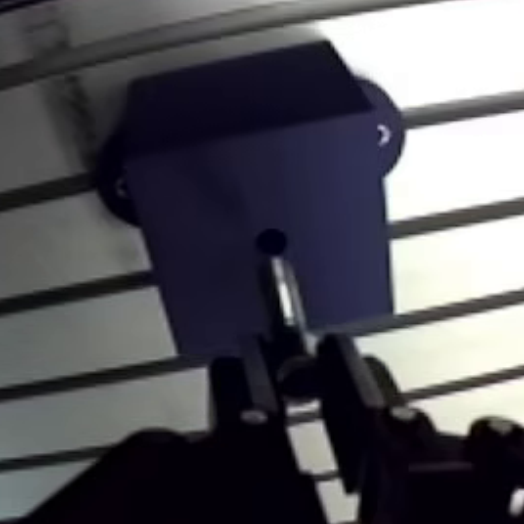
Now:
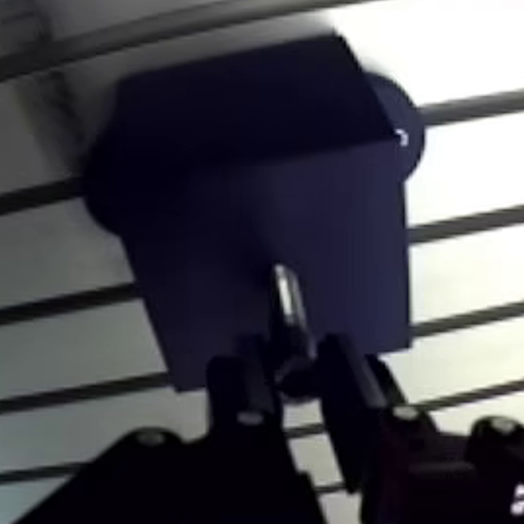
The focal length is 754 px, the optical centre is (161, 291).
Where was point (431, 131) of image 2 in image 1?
[410, 133]
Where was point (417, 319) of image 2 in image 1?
[399, 311]
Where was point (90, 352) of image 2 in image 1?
[97, 340]
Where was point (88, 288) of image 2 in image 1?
[97, 277]
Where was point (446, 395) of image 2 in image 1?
[430, 385]
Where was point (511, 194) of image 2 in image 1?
[486, 192]
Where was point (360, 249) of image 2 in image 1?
[346, 229]
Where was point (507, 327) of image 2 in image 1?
[485, 319]
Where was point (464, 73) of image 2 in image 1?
[441, 80]
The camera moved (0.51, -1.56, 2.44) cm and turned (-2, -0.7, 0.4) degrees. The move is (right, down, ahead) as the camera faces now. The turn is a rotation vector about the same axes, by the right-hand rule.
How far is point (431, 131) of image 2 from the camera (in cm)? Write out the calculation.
Same point in image 1: (410, 133)
Lens distortion: too large to triangulate
Depth: about 25.1 cm
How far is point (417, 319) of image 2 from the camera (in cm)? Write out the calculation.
Same point in image 1: (399, 311)
Lens distortion: too large to triangulate
Depth: about 30.4 cm
